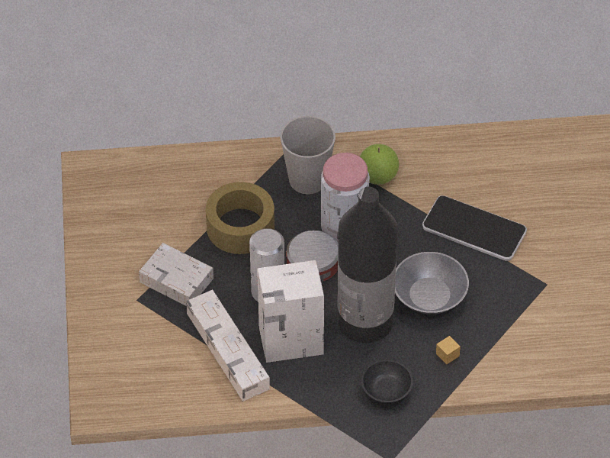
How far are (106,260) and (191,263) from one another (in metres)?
0.14

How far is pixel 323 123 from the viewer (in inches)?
155.25

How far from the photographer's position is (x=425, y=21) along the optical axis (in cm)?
508.2

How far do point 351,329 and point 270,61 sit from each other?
1335 millimetres

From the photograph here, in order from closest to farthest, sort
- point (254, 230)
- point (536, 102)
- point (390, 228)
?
point (390, 228) → point (254, 230) → point (536, 102)

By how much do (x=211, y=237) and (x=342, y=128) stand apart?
103.2cm

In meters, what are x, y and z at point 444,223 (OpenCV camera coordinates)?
(0.224, -0.009, 3.938)

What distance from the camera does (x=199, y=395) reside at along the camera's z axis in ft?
12.28

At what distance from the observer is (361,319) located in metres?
3.75

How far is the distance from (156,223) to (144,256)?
0.07 m

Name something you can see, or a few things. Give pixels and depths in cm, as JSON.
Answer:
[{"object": "box", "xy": [290, 311], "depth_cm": 368.5}, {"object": "block", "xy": [447, 349], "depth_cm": 376.2}]

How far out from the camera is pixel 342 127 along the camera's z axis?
4.90m

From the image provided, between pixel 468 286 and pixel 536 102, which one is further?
pixel 536 102

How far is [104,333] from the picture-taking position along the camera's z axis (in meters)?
3.82

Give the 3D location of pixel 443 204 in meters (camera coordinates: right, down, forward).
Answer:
(0.224, -0.040, 3.962)

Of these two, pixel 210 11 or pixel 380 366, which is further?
pixel 210 11

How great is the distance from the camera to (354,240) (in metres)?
3.62

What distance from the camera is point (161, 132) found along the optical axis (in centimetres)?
489.8
